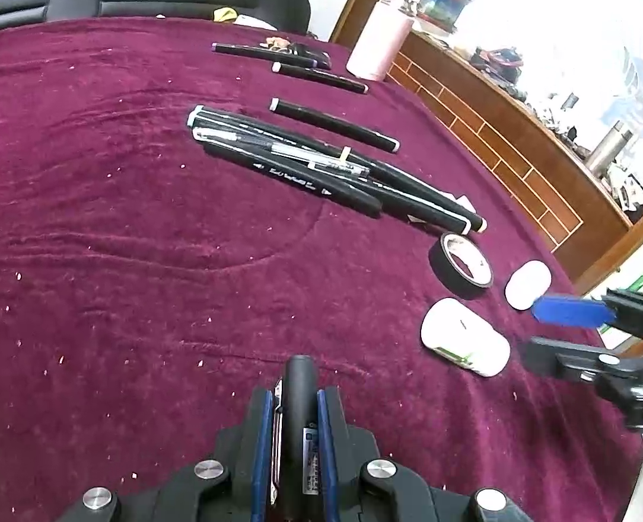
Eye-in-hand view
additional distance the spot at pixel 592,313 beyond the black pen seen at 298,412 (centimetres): 7.9
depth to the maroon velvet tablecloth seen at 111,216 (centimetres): 18.7
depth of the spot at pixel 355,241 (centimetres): 25.9
